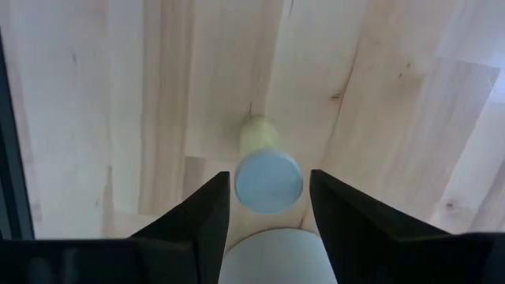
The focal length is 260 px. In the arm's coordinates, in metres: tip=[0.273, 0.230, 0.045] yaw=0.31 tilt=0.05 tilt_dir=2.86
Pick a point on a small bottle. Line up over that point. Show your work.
Small bottle: at (268, 182)
Where the gripper would land: (275, 183)
Gap right in the picture: about -0.004 m
Gap up in the picture: about 0.008 m
Picture right, in the arm's axes = (cos(yaw), sin(yaw)) = (cos(0.31), sin(0.31)) = (0.952, 0.305)
Picture up, in the arm's axes = (-sin(yaw), cos(yaw)) = (-0.305, 0.952)
Move = gap right * picture right + gap up * picture up = -0.004 * (0.952, 0.305) + 0.008 * (-0.305, 0.952) = (-0.006, 0.006) m
Target = tip + move = (0.273, 0.230) + (-0.006, 0.006) = (0.267, 0.236) m
Length of the move = sqrt((-0.006)^2 + 0.006^2) = 0.008 m
Lined up before the move (within 0.02 m)? 0.008 < 0.02, so yes
